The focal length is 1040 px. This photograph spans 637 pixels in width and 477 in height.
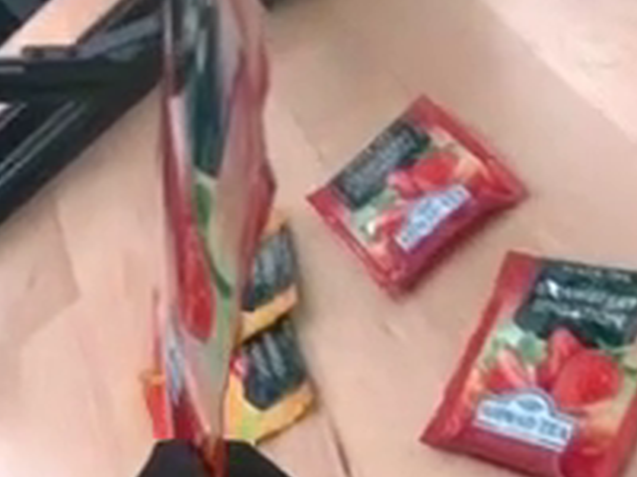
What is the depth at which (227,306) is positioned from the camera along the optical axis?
10.4 cm

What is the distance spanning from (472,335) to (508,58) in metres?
0.13

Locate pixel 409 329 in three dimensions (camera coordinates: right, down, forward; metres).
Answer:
(0.032, 0.034, 0.397)

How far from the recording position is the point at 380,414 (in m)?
0.38

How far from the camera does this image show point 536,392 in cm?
34.8

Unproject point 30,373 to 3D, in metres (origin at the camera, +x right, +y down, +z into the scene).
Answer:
(-0.149, 0.070, 0.516)

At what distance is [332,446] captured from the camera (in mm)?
386

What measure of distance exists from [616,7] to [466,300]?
131mm

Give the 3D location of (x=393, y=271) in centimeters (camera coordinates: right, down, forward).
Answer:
(2.7, 1.3, 41.1)

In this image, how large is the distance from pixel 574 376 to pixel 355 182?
0.467 ft

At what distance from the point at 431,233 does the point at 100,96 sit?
25.9 centimetres

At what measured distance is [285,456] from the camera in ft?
1.29

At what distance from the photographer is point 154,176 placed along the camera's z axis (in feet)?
1.80

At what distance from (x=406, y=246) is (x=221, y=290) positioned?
0.31 meters

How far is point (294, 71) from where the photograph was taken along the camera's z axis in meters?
0.53

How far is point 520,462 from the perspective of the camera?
1.107ft

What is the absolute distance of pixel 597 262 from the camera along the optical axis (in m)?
0.37

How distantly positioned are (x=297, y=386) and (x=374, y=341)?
34 mm
